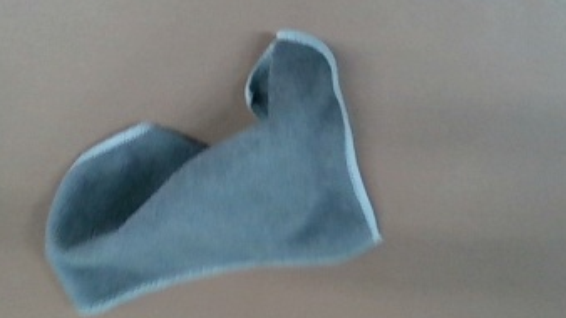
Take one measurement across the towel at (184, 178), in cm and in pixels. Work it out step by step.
Actual span ≈ 18.7 cm
Opposite edges: (49, 213), (351, 136)
Span in the image = √((351 − 49)² + (213 − 136)²) = 312 px
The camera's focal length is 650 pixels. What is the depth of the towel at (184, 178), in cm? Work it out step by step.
Depth = focal length × actual span / span in the image = 650 × 18.7 / 312 = 39.0 cm
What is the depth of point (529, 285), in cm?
42.4
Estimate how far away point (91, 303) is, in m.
0.421
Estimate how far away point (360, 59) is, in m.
0.388
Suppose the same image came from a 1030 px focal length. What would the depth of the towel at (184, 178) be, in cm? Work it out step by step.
Depth = focal length × actual span / span in the image = 1030 × 18.7 / 312 = 61.7 cm
